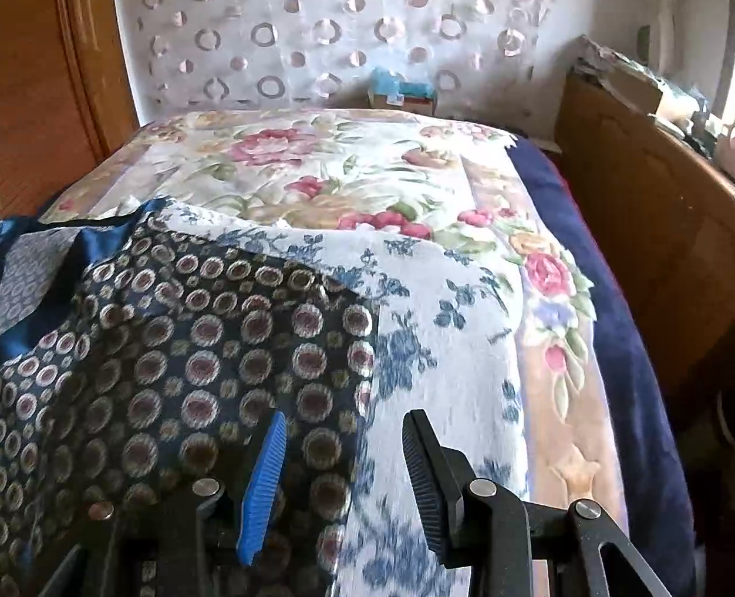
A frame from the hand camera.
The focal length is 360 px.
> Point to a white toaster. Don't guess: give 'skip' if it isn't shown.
skip
> If I drew a straight line from the spot at pixel (624,420) to the floral bedspread located at (346,174), how long would it be? (in inches) Round it. Don't guess: give 'skip' if it isn't shown.
29 in
> Range to the spot at pixel (208,491)? (in inches) Round it.
3 in
